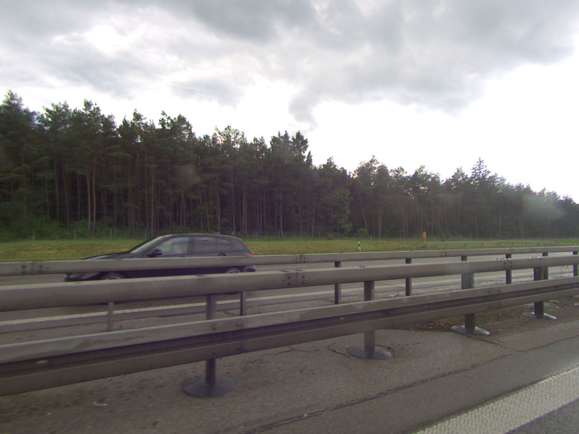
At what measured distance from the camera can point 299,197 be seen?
58.5 metres

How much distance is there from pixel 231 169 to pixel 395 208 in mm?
31889

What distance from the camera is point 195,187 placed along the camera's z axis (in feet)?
167

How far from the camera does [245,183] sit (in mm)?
52910

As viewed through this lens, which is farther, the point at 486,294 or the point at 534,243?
the point at 534,243

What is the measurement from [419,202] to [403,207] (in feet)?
26.3

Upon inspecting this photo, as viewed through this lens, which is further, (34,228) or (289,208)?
(289,208)

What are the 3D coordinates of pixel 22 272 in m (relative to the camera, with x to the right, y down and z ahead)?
(-3.24, 0.65, 4.34)

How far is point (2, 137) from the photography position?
3438 cm

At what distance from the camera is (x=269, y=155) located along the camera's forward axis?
54.3 meters

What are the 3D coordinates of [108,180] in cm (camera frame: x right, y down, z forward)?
(-2029, -397, 4057)

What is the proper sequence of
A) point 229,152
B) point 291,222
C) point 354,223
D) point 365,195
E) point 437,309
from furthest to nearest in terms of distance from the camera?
point 354,223
point 365,195
point 291,222
point 229,152
point 437,309

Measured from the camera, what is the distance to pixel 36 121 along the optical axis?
133 ft

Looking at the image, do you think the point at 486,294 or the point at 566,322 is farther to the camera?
the point at 566,322

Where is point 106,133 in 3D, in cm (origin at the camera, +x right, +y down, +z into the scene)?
(-2059, -907, 4092)

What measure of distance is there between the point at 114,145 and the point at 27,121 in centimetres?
820

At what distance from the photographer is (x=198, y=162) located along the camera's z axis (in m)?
48.6

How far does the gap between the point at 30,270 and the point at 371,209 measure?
63.5 metres

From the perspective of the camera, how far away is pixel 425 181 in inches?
2857

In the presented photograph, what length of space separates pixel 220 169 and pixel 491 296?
43.4 metres

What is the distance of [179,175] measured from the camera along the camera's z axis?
43.9 metres

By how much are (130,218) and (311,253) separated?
4382cm

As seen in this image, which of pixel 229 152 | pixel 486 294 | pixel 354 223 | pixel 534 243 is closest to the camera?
pixel 486 294
